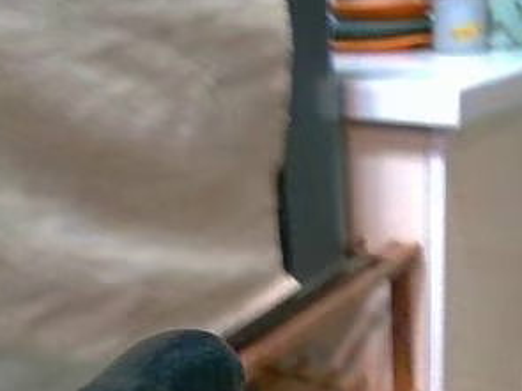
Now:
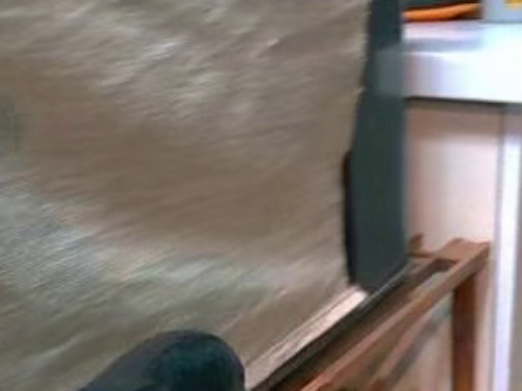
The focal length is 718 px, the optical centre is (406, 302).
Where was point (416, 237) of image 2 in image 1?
[360, 241]
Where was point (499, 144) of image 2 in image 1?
[425, 160]
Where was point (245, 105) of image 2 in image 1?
[188, 129]
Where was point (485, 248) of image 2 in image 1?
[415, 249]
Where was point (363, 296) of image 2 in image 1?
[300, 284]
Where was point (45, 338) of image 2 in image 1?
[30, 296]
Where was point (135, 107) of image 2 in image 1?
[99, 131]
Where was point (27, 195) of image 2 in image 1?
[18, 193]
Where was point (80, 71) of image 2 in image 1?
[58, 106]
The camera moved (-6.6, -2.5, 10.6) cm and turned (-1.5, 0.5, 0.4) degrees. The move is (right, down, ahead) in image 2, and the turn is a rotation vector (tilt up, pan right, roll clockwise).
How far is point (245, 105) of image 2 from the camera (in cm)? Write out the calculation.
Match in image 1: (188, 129)
Lens distortion: small
Without the rotation = (188, 129) rotated by (1.5, -0.5, -0.4) degrees = (178, 110)
Disparity in x = 178 − 245 = -67 px
Pixels from centre = 178 − 406 = -228 px
Depth = (focal length × move right − pixels from centre × move ahead) ÷ disparity = (718 × (-6.6) − (-228) × 10.6) ÷ (-67) = (-4738.8 − (-2416.8)) ÷ (-67) = -2322 ÷ (-67) = 34.7 cm
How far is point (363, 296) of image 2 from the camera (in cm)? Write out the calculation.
Match in image 1: (300, 284)
Lens distortion: small
Without the rotation = (300, 284) rotated by (1.5, -0.5, -0.4) degrees = (293, 266)
Disparity in x = 293 − 363 = -70 px
Pixels from centre = 293 − 406 = -113 px
Depth = (focal length × move right − pixels from centre × move ahead) ÷ disparity = (718 × (-6.6) − (-113) × 10.6) ÷ (-70) = (-4738.8 − (-1197.8)) ÷ (-70) = -3541 ÷ (-70) = 50.6 cm
